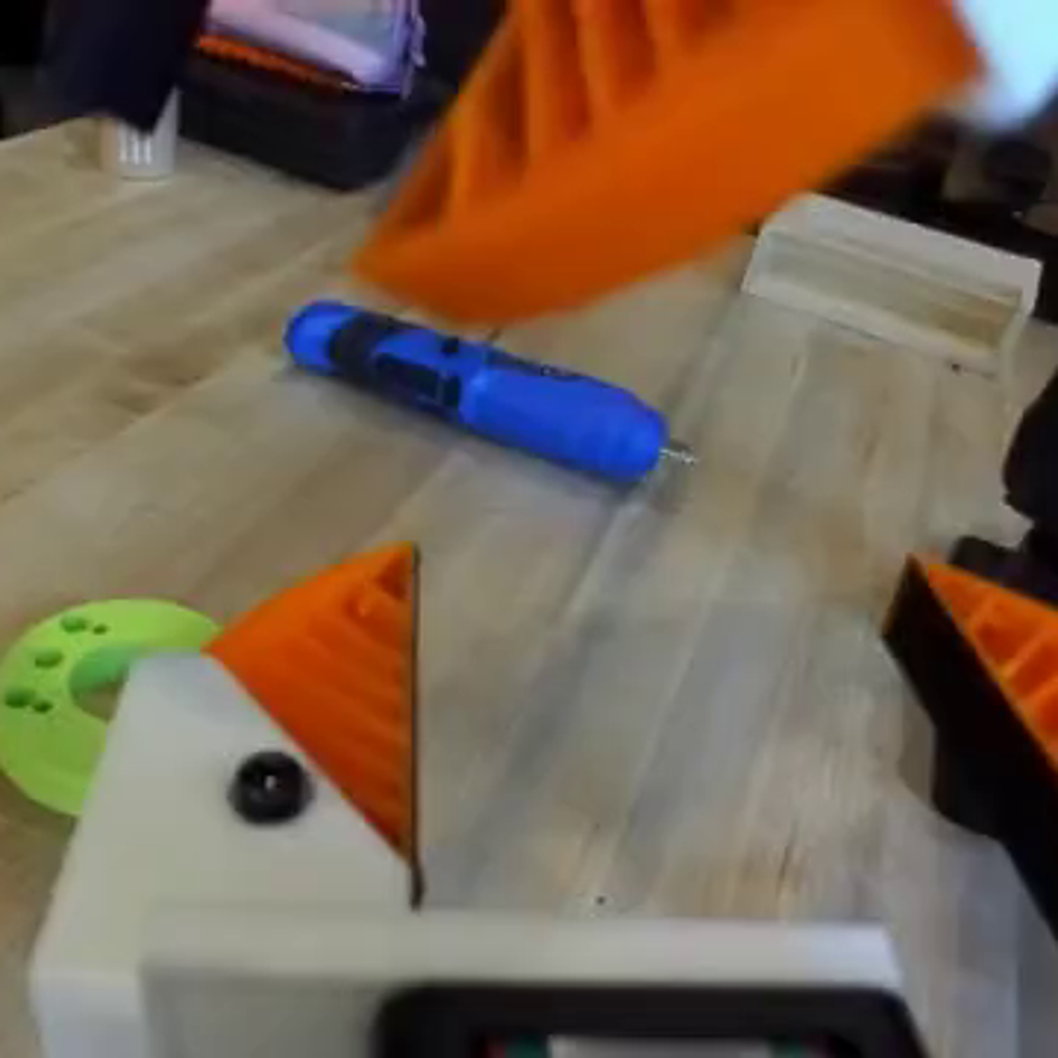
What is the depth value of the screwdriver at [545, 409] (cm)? It's 53.2 cm away.
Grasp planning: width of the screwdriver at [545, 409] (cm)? Probably around 4.3 cm.
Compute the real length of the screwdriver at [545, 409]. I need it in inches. It's 9.1 in long.
